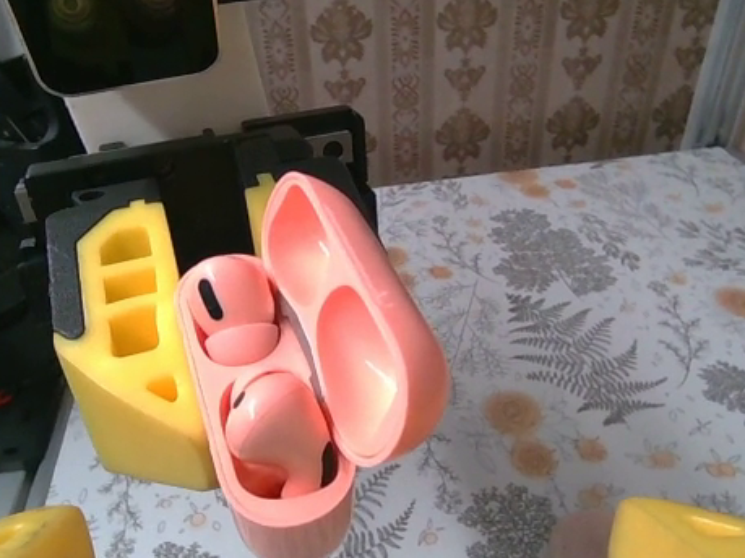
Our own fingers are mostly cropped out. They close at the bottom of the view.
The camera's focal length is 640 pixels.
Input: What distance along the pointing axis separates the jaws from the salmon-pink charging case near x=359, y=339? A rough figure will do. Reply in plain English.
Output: Along where the gripper points, the separation between its tips and the salmon-pink charging case near x=359, y=339 is 0.02 metres.
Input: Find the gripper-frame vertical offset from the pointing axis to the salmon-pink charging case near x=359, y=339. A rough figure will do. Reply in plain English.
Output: The TCP, moving up or down in the tool frame to center on the salmon-pink charging case near x=359, y=339, needs to go 0.02 metres up.
